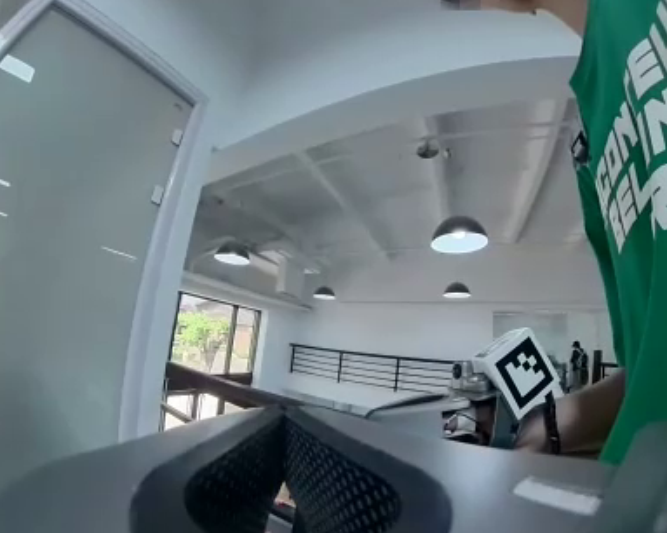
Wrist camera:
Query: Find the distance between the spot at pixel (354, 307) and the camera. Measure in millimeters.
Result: 6440
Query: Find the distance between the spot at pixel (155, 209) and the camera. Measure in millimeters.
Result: 919
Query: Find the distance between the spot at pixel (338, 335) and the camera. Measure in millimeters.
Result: 6391
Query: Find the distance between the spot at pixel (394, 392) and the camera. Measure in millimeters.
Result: 5650
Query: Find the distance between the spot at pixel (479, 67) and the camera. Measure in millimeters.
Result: 776
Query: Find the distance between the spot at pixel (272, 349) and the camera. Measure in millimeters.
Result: 6147
